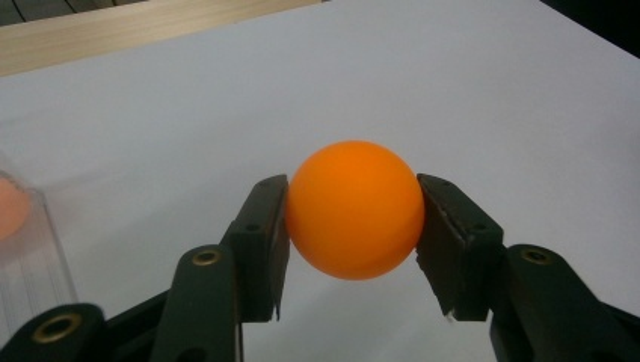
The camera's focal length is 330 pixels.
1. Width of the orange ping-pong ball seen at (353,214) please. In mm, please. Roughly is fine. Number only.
33
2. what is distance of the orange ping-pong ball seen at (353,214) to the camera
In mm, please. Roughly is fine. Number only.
70
